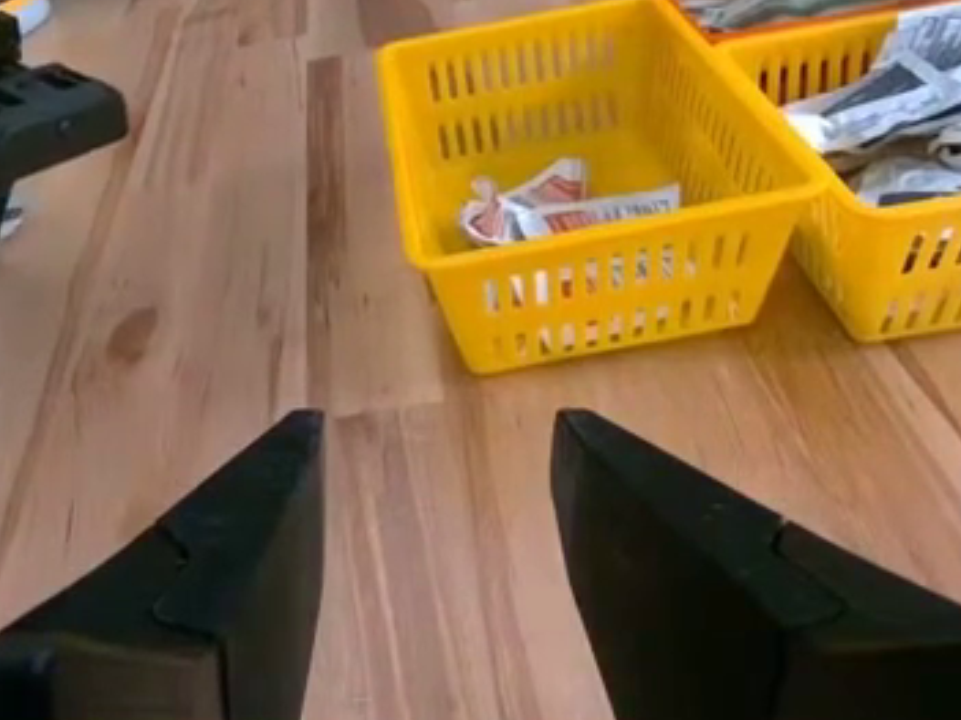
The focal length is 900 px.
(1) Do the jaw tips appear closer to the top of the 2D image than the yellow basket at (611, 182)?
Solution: no
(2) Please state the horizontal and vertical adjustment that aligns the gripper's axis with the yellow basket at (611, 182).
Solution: 3 in right, 1 in down
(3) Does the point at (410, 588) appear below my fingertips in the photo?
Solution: yes
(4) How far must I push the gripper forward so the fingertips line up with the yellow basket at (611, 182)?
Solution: ~10 in
